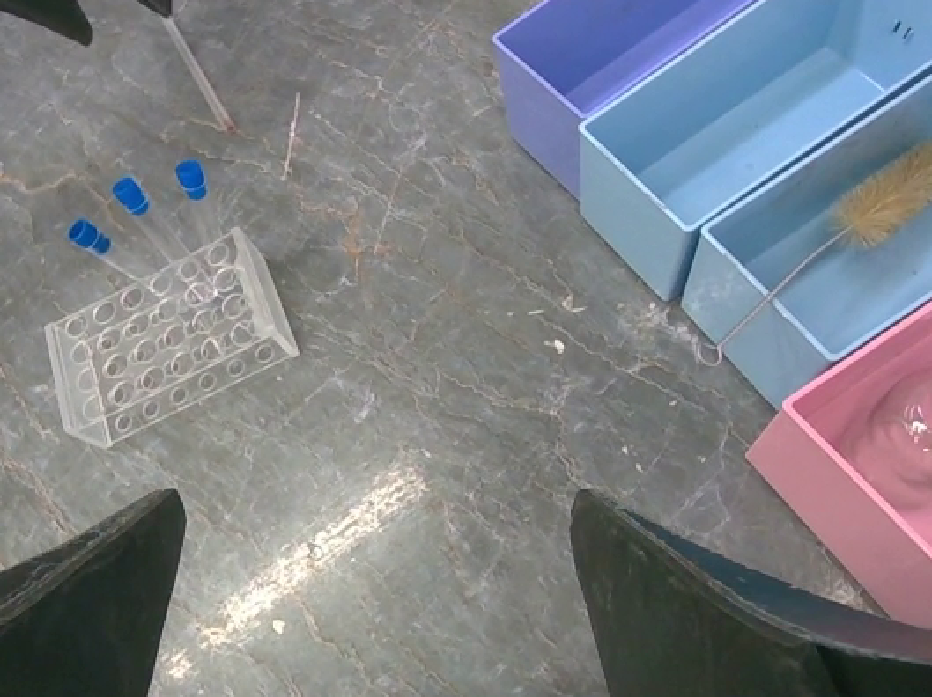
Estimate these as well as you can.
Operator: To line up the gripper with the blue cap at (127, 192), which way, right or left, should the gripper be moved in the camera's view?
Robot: Left.
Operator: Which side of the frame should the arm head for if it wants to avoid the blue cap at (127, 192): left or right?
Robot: Right.
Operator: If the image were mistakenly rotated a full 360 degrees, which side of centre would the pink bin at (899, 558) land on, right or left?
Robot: Right.
